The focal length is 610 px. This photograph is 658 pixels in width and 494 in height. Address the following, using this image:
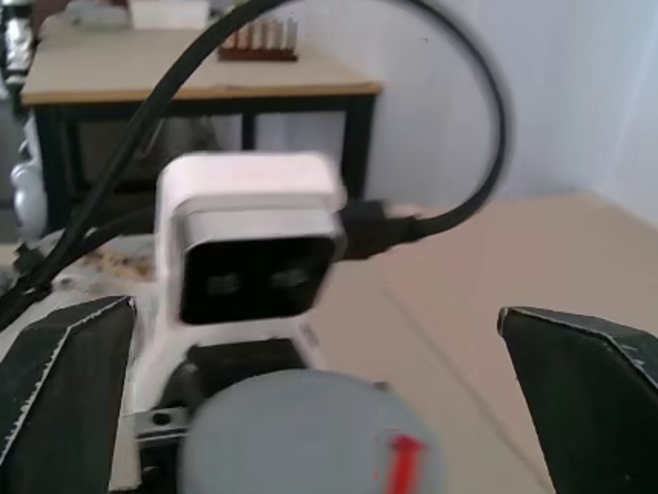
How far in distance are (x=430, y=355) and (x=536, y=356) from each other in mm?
436

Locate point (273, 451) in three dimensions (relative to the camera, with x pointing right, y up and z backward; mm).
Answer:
(-11, -39, -113)

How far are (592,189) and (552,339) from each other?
2.801 ft

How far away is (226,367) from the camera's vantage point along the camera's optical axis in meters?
0.180

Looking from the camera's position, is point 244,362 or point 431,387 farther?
point 431,387

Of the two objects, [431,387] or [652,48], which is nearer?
[431,387]

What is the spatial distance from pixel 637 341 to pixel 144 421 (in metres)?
0.131

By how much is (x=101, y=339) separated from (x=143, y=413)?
9.5 centimetres

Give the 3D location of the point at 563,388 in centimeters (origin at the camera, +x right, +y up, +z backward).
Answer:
(3.3, -2.0, -8.9)

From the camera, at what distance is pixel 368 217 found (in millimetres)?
193

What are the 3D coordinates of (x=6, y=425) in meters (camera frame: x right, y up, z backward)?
(-0.033, -0.019, -0.059)

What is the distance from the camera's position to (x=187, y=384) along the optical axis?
175 mm

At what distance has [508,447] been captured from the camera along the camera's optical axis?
0.437m

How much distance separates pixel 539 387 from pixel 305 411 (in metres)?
0.048

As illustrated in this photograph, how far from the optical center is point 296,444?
0.115 metres

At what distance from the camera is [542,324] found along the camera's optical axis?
9.6 centimetres

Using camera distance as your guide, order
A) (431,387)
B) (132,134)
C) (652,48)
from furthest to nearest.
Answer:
1. (652,48)
2. (431,387)
3. (132,134)

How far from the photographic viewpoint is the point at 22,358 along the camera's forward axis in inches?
2.70

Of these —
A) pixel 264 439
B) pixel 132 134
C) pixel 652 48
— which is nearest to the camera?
pixel 264 439

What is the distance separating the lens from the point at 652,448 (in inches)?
2.80

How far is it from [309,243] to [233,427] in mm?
60

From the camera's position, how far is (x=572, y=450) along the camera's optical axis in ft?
0.282

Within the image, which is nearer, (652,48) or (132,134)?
(132,134)
